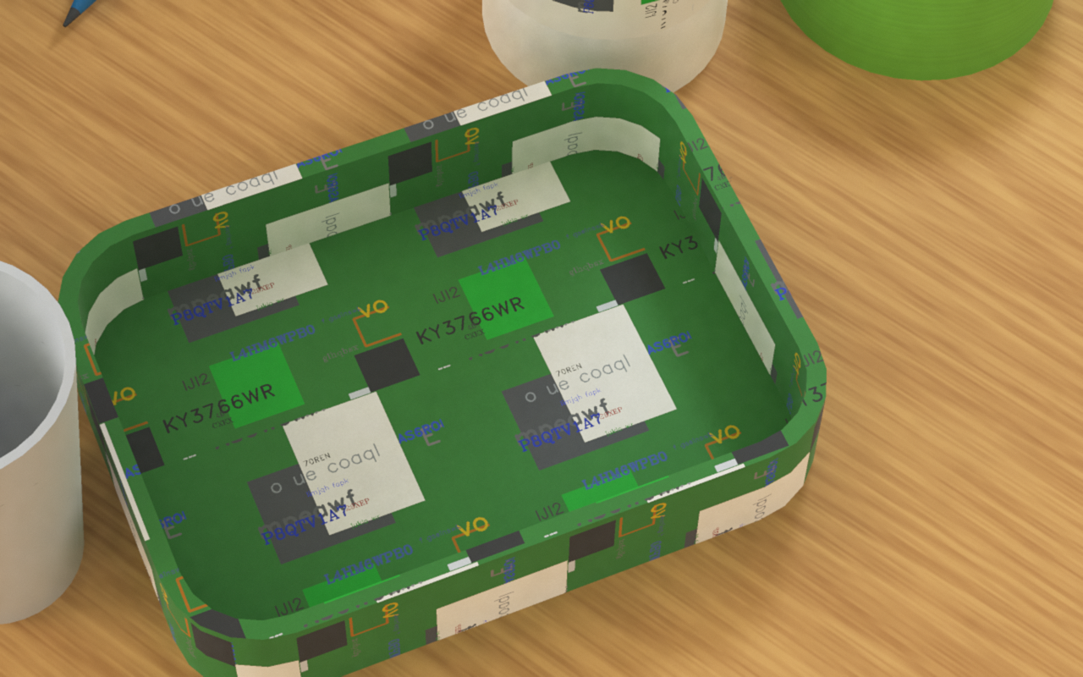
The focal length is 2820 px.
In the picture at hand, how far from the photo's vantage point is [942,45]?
98.7 centimetres

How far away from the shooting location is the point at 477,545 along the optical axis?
0.90 metres

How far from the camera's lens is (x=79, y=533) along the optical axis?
0.89 m

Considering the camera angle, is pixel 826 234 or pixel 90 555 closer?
pixel 90 555

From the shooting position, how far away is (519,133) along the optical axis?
95.9cm

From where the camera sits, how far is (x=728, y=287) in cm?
94.8

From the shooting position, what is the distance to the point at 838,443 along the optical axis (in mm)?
927

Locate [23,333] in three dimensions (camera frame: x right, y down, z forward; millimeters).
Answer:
(-155, -1, 844)

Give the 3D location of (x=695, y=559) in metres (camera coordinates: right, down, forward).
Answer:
(0.050, 0.071, 0.904)

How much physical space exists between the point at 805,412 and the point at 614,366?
80mm

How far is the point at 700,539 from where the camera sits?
0.91 metres

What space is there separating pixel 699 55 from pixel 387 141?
12.6 cm

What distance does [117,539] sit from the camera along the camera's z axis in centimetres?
90.5

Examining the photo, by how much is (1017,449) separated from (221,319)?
0.879ft

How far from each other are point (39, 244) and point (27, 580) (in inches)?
5.71

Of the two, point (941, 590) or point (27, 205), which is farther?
point (27, 205)
